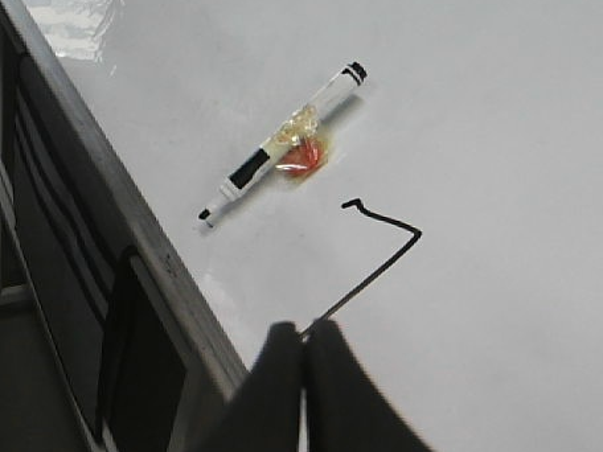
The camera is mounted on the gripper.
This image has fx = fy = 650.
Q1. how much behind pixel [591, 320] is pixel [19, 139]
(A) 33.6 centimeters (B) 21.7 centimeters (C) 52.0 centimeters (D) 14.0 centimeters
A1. (C)

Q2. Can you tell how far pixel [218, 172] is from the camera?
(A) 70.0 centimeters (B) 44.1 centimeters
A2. (B)

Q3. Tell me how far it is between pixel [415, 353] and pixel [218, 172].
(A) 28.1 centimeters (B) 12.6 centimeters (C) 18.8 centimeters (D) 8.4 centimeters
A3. (C)

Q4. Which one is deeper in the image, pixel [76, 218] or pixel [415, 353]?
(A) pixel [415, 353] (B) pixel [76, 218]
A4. (B)

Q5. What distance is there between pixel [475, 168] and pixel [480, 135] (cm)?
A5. 2.3 centimeters.

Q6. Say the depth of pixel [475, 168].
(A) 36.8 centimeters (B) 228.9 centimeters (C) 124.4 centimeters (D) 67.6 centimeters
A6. (A)

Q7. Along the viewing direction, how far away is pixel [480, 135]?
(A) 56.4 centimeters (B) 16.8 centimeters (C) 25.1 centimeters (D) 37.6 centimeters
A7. (D)

